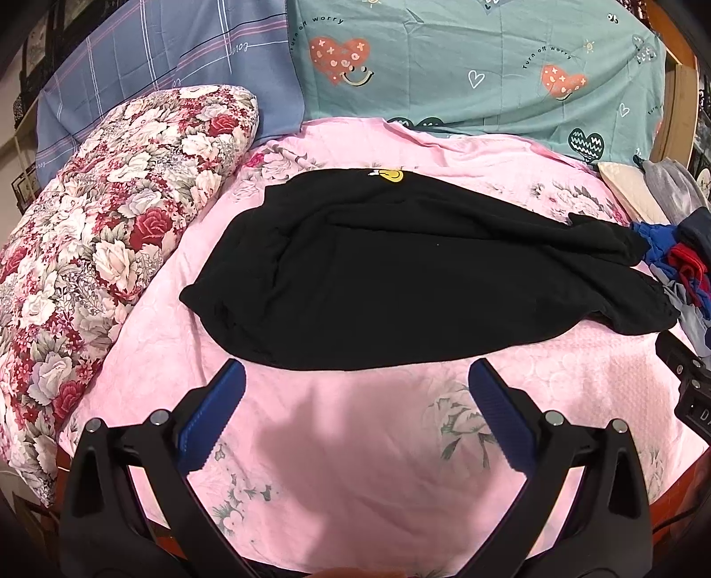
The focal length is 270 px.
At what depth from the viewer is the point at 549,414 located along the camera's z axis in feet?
0.212

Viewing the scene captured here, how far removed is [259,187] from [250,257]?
218mm

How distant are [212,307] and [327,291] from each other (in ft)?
0.421

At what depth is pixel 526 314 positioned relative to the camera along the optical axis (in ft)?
0.858

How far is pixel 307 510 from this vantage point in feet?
0.472

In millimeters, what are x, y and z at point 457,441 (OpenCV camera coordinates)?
(80, 123, 178)

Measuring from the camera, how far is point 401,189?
411 millimetres

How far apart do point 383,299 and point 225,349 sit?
0.555ft

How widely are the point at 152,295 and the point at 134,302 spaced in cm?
3.1

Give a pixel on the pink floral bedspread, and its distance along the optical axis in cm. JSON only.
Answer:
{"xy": [347, 467], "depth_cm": 17.0}

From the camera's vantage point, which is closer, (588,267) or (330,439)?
(330,439)

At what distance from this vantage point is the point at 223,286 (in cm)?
28.6

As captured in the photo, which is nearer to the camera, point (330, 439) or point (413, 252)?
point (330, 439)

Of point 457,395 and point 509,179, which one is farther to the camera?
point 509,179

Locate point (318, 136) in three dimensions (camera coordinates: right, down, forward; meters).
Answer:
(-0.086, -0.352, 0.589)

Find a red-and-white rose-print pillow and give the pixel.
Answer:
(102,249)

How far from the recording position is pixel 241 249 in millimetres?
326

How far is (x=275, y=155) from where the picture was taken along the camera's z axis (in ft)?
1.795

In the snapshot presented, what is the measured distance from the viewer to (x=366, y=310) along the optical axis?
0.905 ft
